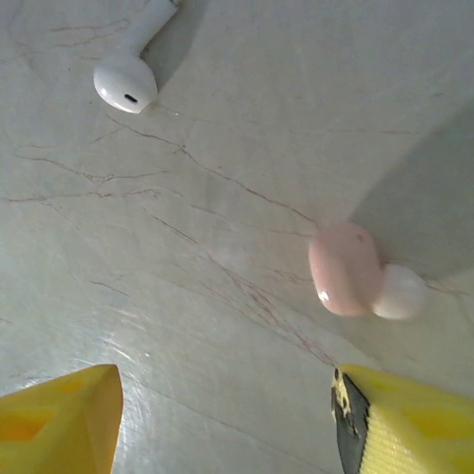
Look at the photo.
<question>If you reflected this image in a mirror held along its bottom edge, would the reflection show the pink bud @ <345, 270> to the left or right of the white bud @ <127, 78>?
Options: left | right</question>
<answer>right</answer>
<question>Would the pink bud @ <345, 270> be left of centre in a horizontally flipped copy of this image?
Options: yes | no</question>
<answer>yes</answer>
<question>If the white bud @ <127, 78> were dragged vertically to the bottom of the photo, would the bottom-left quarter contain it?
Options: yes | no</question>
<answer>yes</answer>
